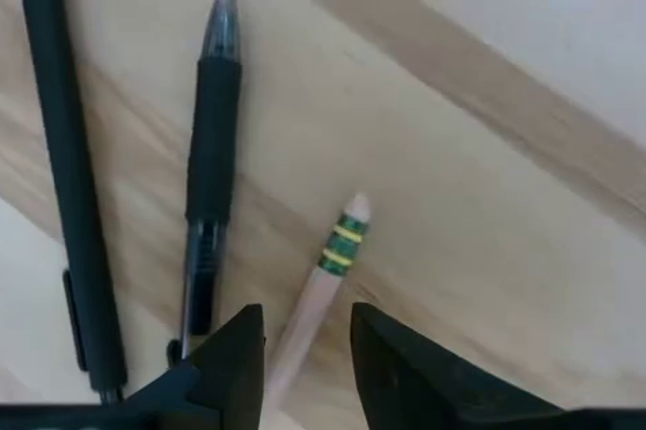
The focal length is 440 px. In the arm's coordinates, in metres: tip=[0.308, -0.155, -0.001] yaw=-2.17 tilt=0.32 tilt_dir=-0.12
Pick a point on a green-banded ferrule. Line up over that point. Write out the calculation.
Green-banded ferrule: at (343, 244)
Where the gripper would land: (313, 319)
Error right in the image ≈ 0.007 m
Error up in the image ≈ 0.020 m
Image right, in the arm's axes = (cos(yaw), sin(yaw)) = (cos(-2.17), sin(-2.17)) = (-0.564, -0.826)
Image up, in the arm's axes = (-sin(yaw), cos(yaw)) = (0.826, -0.564)
Move = error right · image right + error up · image up = 0.007 · (-0.564, -0.826) + 0.020 · (0.826, -0.564) = (0.013, -0.017) m
Goal = tip + move = (0.308, -0.155) + (0.013, -0.017) = (0.321, -0.172) m
Distance to move = √(0.013² + (-0.017)²) = 0.021 m
Lined up before the move (within 0.02 m)? 0.021 ≥ 0.02, so no
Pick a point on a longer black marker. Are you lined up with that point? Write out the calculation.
Longer black marker: at (76, 203)
Where the gripper would land: (313, 319)
Error right in the image ≈ -0.062 m
Error up in the image ≈ 0.030 m
Image right, in the arm's axes = (cos(yaw), sin(yaw)) = (cos(-2.17), sin(-2.17)) = (-0.564, -0.826)
Image up, in the arm's axes = (-sin(yaw), cos(yaw)) = (0.826, -0.564)
Move = error right · image right + error up · image up = -0.062 · (-0.564, -0.826) + 0.030 · (0.826, -0.564) = (0.060, 0.034) m
Goal = tip + move = (0.308, -0.155) + (0.060, 0.034) = (0.368, -0.121) m
Distance to move = √(0.060² + 0.034²) = 0.069 m
Lined up (within 0.02 m)? 0.069 ≥ 0.02, so no
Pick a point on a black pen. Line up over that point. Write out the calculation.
Black pen: at (210, 150)
Where the gripper would land: (313, 319)
Error right in the image ≈ -0.025 m
Error up in the image ≈ 0.044 m
Image right, in the arm's axes = (cos(yaw), sin(yaw)) = (cos(-2.17), sin(-2.17)) = (-0.564, -0.826)
Image up, in the arm's axes = (-sin(yaw), cos(yaw)) = (0.826, -0.564)
Move = error right · image right + error up · image up = -0.025 · (-0.564, -0.826) + 0.044 · (0.826, -0.564) = (0.050, -0.004) m
Goal = tip + move = (0.308, -0.155) + (0.050, -0.004) = (0.358, -0.159) m
Distance to move = √(0.050² + (-0.004)²) = 0.050 m
Lined up before the move (within 0.02 m)? 0.050 ≥ 0.02, so no
